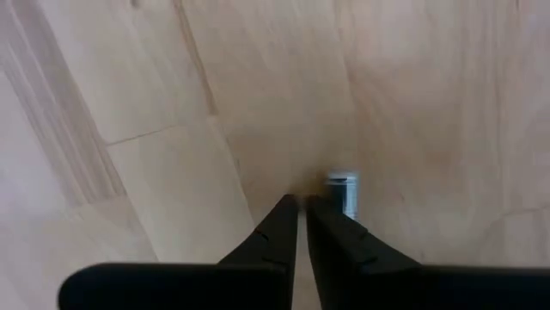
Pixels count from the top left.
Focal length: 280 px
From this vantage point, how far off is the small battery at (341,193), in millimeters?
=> That's 91 millimeters.
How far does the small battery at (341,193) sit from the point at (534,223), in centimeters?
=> That's roughly 6.8 centimeters.
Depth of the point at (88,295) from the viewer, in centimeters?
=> It's 3.5 centimeters away.
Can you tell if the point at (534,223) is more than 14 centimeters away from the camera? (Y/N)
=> N
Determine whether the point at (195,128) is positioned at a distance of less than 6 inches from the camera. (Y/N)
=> Y
